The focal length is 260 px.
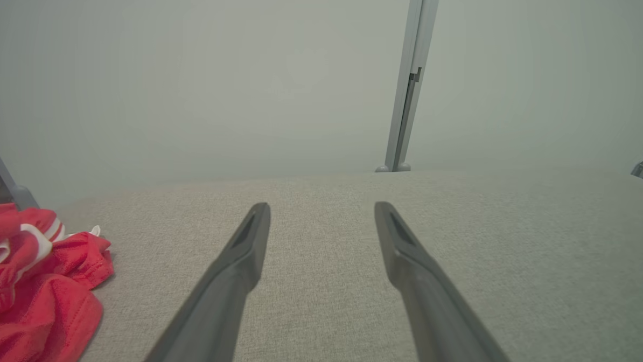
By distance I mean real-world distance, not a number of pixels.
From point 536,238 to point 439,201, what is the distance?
116 mm

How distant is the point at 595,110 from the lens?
77.3cm

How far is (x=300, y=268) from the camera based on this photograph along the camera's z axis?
0.249 meters

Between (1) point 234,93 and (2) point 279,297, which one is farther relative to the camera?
(1) point 234,93

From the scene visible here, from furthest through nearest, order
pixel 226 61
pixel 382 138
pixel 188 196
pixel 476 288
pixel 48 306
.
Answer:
pixel 382 138, pixel 226 61, pixel 188 196, pixel 476 288, pixel 48 306

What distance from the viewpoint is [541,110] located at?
0.755 metres

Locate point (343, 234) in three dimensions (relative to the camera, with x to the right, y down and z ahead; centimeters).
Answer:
(2.5, 6.0, 29.2)

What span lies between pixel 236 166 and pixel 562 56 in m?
0.930

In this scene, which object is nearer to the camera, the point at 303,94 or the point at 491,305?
the point at 491,305

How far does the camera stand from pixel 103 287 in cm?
23.3

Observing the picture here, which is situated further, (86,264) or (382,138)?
(382,138)

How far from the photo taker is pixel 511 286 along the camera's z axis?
0.228 metres

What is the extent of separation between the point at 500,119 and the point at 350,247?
2.409 ft

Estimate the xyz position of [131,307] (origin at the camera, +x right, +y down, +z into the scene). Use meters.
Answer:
(-0.158, 0.106, 0.216)

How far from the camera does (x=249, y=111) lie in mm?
649

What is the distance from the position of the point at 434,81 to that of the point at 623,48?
0.575 meters

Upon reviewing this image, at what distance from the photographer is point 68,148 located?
0.624 metres

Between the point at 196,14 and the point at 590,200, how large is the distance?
770 millimetres

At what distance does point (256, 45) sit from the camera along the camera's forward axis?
1.915ft

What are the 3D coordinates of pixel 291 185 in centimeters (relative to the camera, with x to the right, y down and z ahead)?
(-4.6, 0.7, 40.9)

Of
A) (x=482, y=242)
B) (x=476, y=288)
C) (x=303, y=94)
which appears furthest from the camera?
(x=303, y=94)

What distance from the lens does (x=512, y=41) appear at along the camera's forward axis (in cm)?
65.2

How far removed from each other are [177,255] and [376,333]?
206 millimetres
